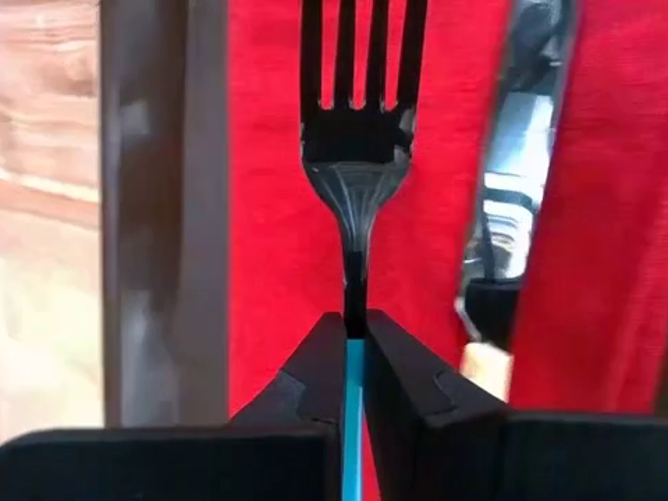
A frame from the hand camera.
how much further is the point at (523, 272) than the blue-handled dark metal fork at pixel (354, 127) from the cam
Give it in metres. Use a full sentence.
Depth-wise, the point at (523, 272) exceeds the blue-handled dark metal fork at pixel (354, 127) by 0.021 metres.

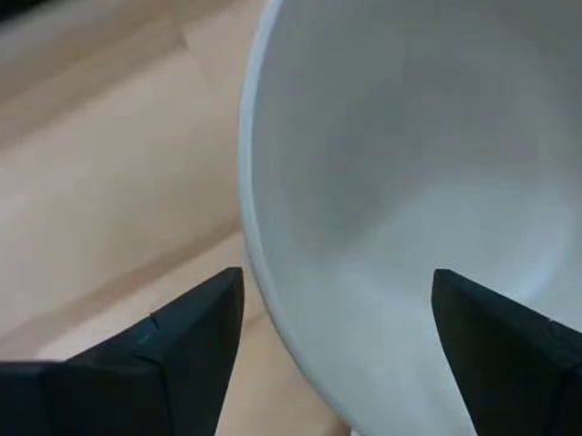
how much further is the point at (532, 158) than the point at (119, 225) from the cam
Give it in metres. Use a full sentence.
Depth-wise, the point at (532, 158) exceeds the point at (119, 225) by 0.024 metres.

